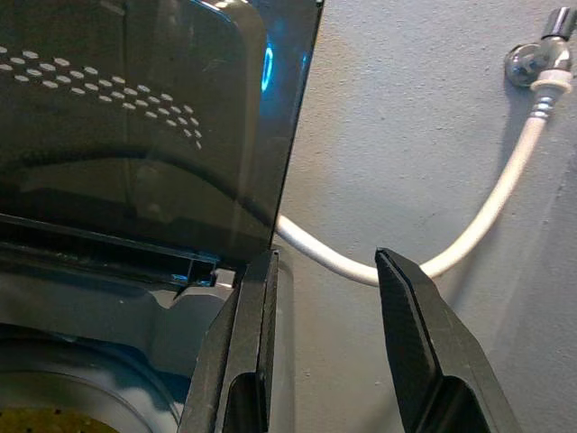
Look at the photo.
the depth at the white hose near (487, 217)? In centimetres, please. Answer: 34.1 cm
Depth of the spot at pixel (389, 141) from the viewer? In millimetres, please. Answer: 413 mm
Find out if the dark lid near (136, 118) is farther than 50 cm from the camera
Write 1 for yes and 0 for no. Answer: 0
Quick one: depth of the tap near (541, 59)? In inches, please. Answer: 13.9 in
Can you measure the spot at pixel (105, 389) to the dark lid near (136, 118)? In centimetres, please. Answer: 27.8 cm
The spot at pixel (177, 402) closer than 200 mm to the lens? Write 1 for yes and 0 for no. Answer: 0
